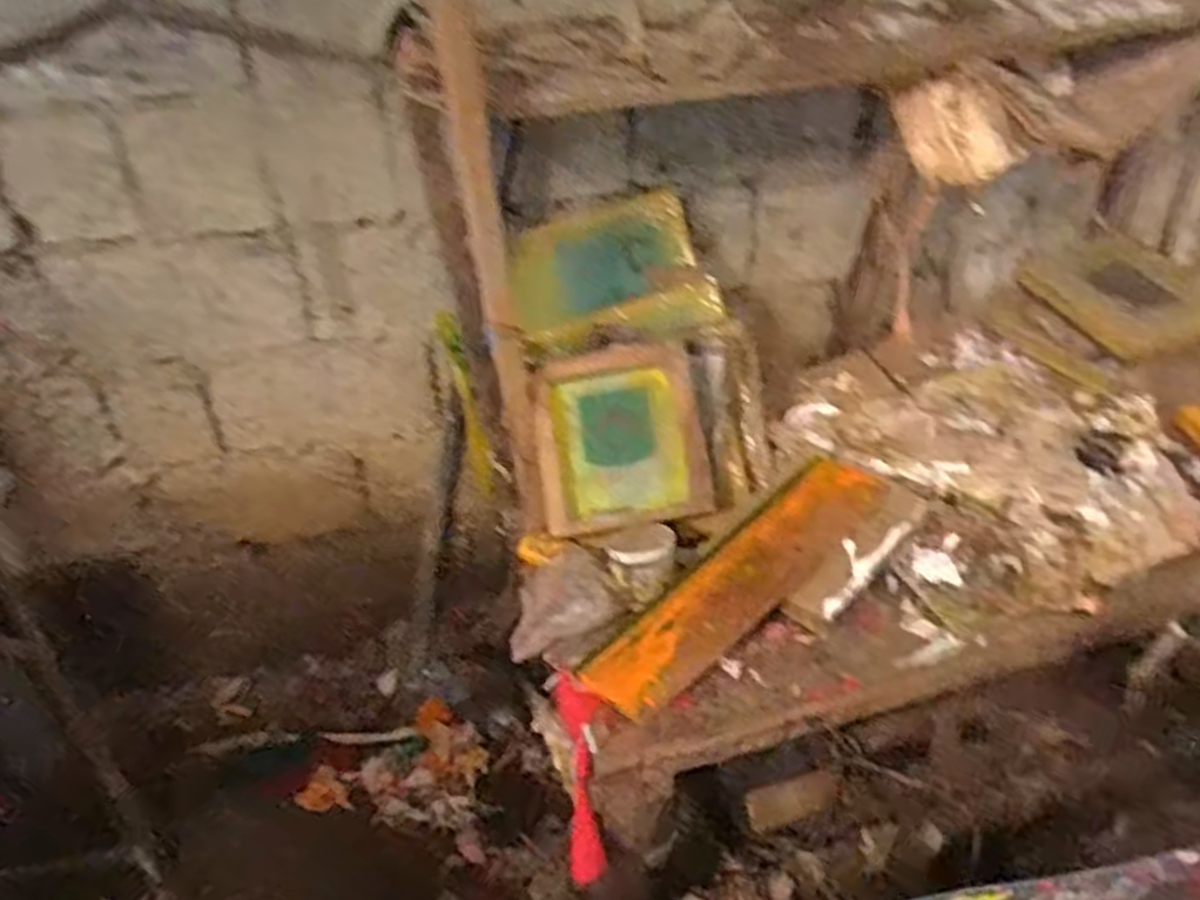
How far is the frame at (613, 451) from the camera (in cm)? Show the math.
Edges: (609, 346), (642, 524)
Actual size ~ 27.7 cm
Size in the image = sqrt((642 - 609)**2 + (524 - 346)**2) = 181 px
Focal length ~ 910 px
Depth = focal length * actual size / size in the image = 910 * 27.7 / 181 = 139.3 cm
